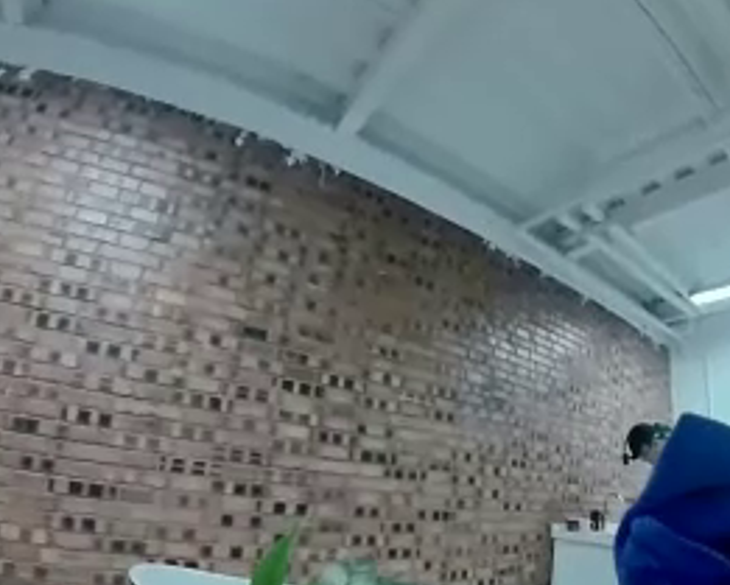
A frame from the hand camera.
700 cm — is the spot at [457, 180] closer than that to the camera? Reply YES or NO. YES
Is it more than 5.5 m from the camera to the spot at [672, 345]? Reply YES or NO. NO
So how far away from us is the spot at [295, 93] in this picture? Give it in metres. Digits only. 2.682
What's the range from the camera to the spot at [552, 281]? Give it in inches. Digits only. 124.9
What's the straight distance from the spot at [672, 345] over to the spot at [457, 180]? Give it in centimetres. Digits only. 309.1
